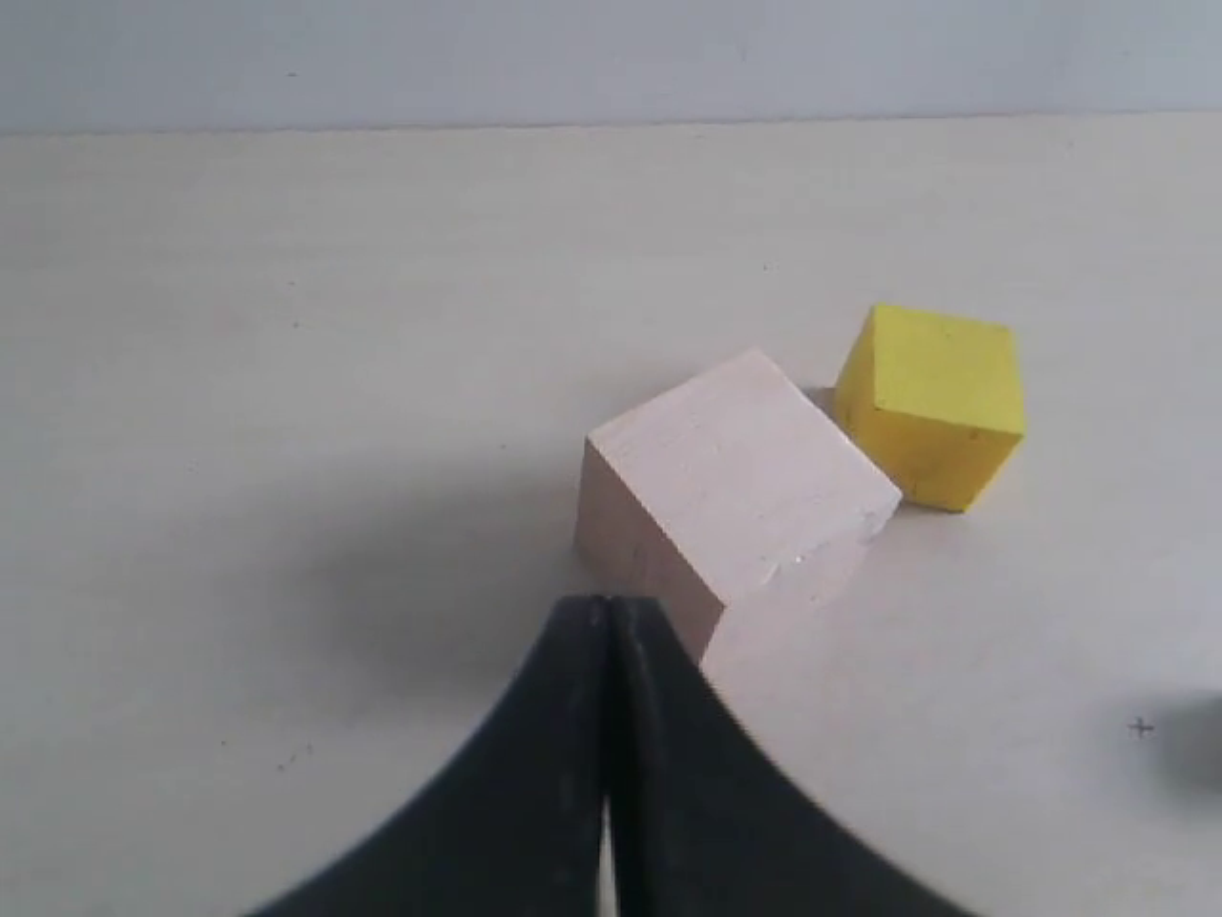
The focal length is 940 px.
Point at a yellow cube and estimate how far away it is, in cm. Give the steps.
Position in the image: (930, 402)
Edge pixels: (834, 392), (1025, 427)
Span in pixels = sqrt((1025 - 834)^2 + (427 - 392)^2) = 194 px
Physical span: about 8.6 cm
Distance = focal length * physical span / span in pixels = 940 * 8.6 / 194 = 41.7 cm
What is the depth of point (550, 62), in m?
0.530
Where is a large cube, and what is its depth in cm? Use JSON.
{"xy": [736, 501], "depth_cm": 31.9}
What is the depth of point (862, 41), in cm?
55.2
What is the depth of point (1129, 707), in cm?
37.3
